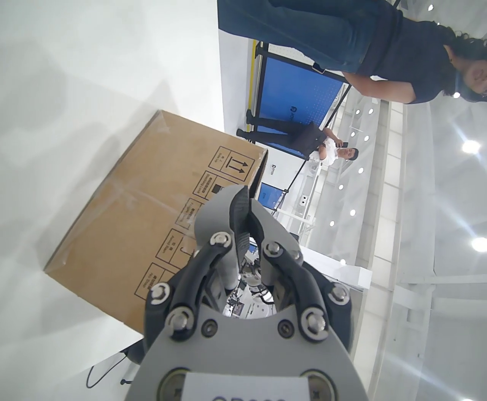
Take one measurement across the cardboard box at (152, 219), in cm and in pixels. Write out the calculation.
Physical span ≈ 22.9 cm
Opposite edges: (88, 302), (221, 133)
Apparent span = sqrt((221 - 88)^2 + (302 - 133)^2) = 215 px
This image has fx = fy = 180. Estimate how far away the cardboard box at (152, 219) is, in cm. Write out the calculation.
Depth = focal length * physical span / apparent span = 180 * 22.9 / 215 = 19.2 cm
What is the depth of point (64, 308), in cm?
21.8
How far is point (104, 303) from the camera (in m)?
0.163
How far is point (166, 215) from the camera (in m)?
0.193
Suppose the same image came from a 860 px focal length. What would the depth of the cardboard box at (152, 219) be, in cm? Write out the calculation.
Depth = focal length * physical span / apparent span = 860 * 22.9 / 215 = 91.6 cm
